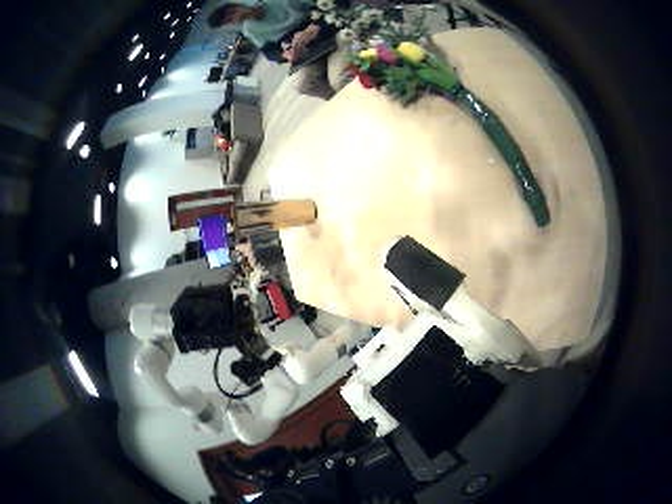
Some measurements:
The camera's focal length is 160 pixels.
Does the surface at (305, 110) or the surface at (404, 112) sit farther from the camera? The surface at (305, 110).
Say the depth of the surface at (284, 324). I need it in millimeters. No need to be exact. 2273 millimetres.
Tell me which of the surface at (383, 320) and the surface at (328, 225) is more distant from the lens. The surface at (328, 225).
